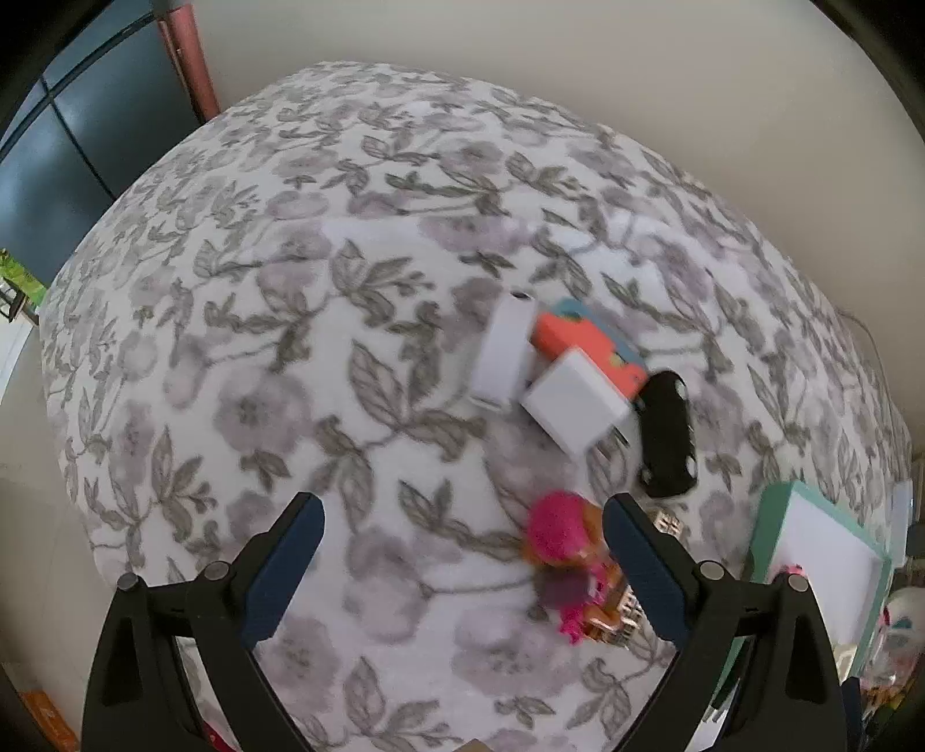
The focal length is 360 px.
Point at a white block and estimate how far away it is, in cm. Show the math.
Location: (573, 400)
Edges: (546, 371), (603, 434)
Apparent span = sqrt((603 - 546)^2 + (434 - 371)^2) = 85 px
True span ≈ 4.3 cm
Distance from the camera = focal length * true span / apparent span = 360 * 4.3 / 85 = 18.2 cm
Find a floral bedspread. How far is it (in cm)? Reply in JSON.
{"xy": [267, 324], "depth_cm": 21.5}
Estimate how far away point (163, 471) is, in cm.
17.9
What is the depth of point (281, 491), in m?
0.181
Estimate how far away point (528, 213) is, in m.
0.252
